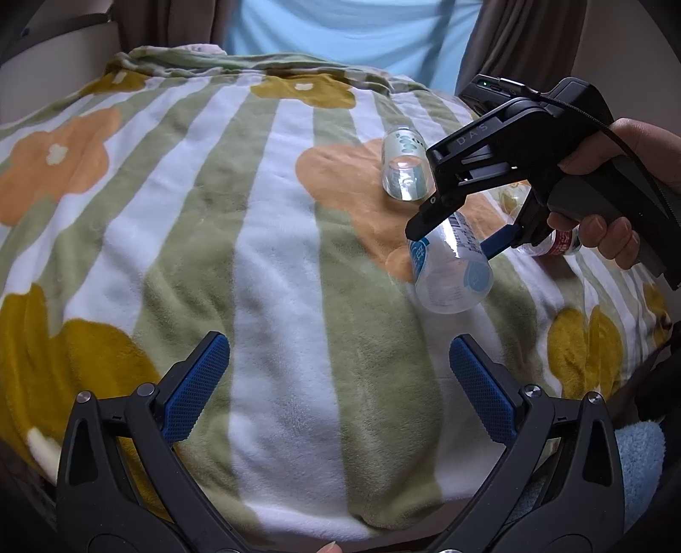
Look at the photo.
Query: Estimate the distance between the camera and the point at 318,321.
Result: The camera is 6.8 inches from the point at 318,321.
Query: Estimate the distance between the camera and the point at 347,480.
Result: 4.6 inches or so.
Query: The point at 305,126 or the point at 501,341: which one is farther away from the camera?
Result: The point at 305,126 is further away.
Query: The point at 305,126 and the point at 496,81: distance?
Result: It comes to 12.4 inches.
Query: Tell me the distance from the viewpoint to the point at 496,81.
Result: 5.2 inches.
Query: Find the distance between the point at 252,335 and the camera.
Result: 6.1 inches, roughly.
